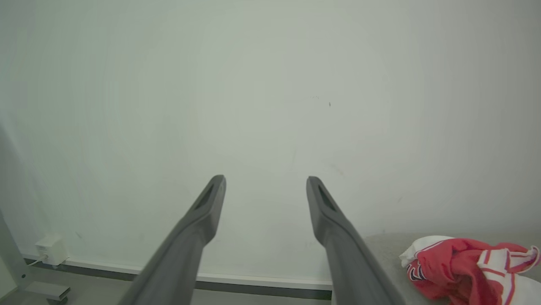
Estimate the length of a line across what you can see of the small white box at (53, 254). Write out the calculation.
Real size ≈ 11.8 cm
Edge pixels: (46, 236), (58, 265)
Size in pixels = √((58 - 46)² + (265 - 236)²) = 31 px
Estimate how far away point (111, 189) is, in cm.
64.8
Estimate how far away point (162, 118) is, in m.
0.550
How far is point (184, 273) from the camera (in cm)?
6.5
